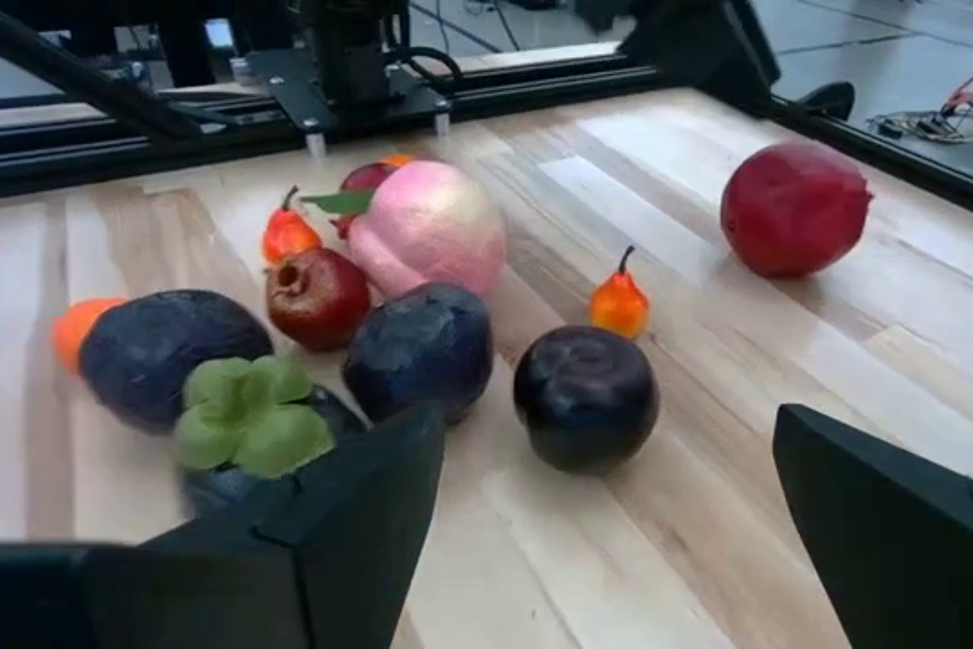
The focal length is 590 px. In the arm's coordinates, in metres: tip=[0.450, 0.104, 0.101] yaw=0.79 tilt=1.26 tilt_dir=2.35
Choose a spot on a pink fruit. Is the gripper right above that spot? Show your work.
Pink fruit: at (426, 228)
Where the gripper would land: below the picture
Gap right in the picture ≈ -0.069 m
Gap up in the picture ≈ 0.169 m
Picture right, in the arm's axes = (cos(yaw), sin(yaw)) = (cos(0.79), sin(0.79)) = (0.704, 0.710)
Picture up, in the arm's axes = (-sin(yaw), cos(yaw)) = (-0.710, 0.704)
Move = gap right * picture right + gap up * picture up = -0.069 * (0.704, 0.710) + 0.169 * (-0.710, 0.704) = (-0.169, 0.070) m
Goal = tip + move = (0.450, 0.104) + (-0.169, 0.070) = (0.281, 0.174) m
Length of the move = sqrt((-0.169)^2 + 0.070^2) = 0.183 m
Lined up (within 0.02 m)? 0.183 >= 0.02, so no
